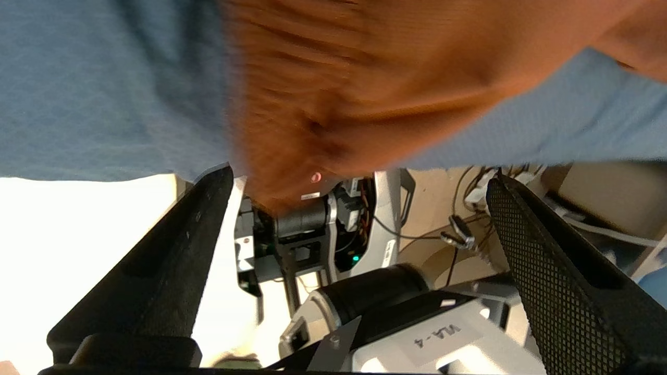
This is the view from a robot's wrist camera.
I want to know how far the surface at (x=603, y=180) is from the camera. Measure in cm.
I'd say 118.7cm.
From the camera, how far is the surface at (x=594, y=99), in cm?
Maybe 33.7cm.
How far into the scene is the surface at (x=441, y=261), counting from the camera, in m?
Somewhere near 1.289m.
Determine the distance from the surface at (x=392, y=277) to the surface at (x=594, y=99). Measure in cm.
Roughly 32.3cm.
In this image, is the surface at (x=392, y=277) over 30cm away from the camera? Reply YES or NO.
YES
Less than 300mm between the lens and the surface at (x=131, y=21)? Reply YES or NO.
YES
